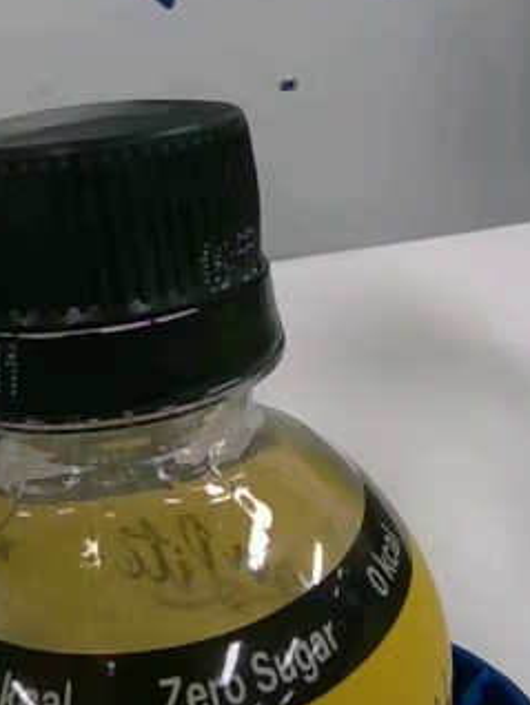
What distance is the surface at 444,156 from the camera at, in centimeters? 179.0 cm
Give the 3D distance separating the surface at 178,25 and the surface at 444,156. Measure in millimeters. 590 mm
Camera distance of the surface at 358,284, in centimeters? 84.7 cm
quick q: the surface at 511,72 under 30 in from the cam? nope
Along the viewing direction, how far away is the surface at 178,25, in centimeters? 160.7 cm
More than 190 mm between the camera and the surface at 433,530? yep
